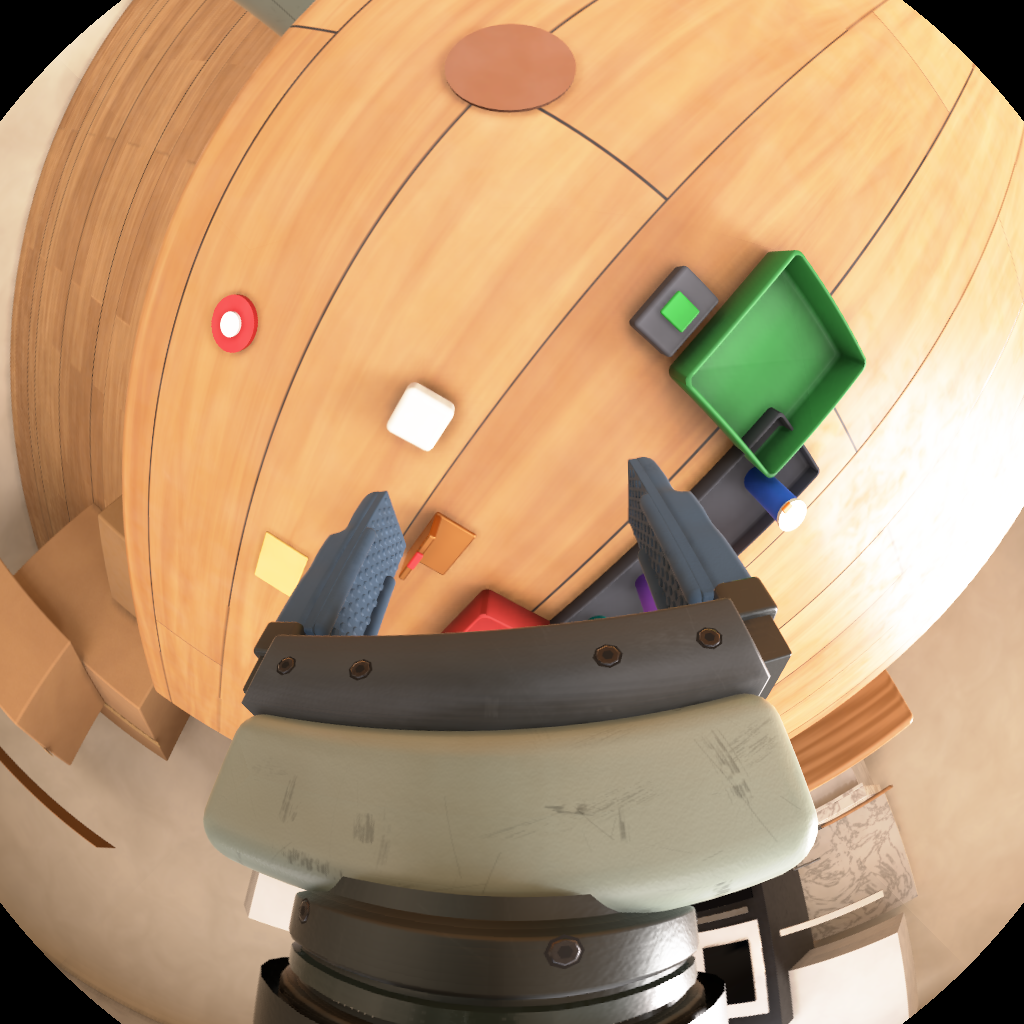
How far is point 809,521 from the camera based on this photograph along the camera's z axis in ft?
0.99

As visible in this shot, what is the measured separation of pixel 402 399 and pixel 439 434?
34 mm

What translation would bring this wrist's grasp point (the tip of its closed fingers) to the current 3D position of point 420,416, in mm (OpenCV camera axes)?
(-58, -59, 87)

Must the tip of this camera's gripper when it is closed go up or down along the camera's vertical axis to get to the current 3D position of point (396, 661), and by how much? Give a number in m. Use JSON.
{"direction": "down", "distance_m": 0.029}

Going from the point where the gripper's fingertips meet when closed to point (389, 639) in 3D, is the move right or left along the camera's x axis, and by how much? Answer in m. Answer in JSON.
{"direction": "left", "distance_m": 0.022}

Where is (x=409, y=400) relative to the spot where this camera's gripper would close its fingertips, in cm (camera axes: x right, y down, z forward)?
(-6.4, -6.8, 8.0)

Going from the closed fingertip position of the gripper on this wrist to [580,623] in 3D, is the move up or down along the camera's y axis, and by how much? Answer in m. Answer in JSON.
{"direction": "down", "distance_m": 0.023}

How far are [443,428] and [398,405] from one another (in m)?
0.03

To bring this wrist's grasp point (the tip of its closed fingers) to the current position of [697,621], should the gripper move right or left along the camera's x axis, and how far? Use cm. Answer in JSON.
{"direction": "right", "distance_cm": 3.3}

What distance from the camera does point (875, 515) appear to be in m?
0.30

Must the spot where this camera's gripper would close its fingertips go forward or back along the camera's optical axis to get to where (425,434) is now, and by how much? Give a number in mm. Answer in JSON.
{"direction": "forward", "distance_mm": 95}

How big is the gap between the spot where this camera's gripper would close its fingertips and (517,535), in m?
0.16

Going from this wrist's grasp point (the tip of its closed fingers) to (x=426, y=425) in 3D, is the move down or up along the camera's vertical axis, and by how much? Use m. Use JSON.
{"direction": "up", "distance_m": 0.054}

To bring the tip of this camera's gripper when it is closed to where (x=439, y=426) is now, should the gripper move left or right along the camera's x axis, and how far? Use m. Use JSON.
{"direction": "left", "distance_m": 0.046}

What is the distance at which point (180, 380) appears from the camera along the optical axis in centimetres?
23.9

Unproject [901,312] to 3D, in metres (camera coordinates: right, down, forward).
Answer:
(0.349, -0.179, 0.186)

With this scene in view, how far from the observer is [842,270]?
0.597ft

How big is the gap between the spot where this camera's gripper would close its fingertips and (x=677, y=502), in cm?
6.7

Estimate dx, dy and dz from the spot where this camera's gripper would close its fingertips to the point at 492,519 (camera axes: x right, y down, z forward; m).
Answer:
(-0.014, 0.009, 0.153)

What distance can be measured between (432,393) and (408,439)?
0.04 meters
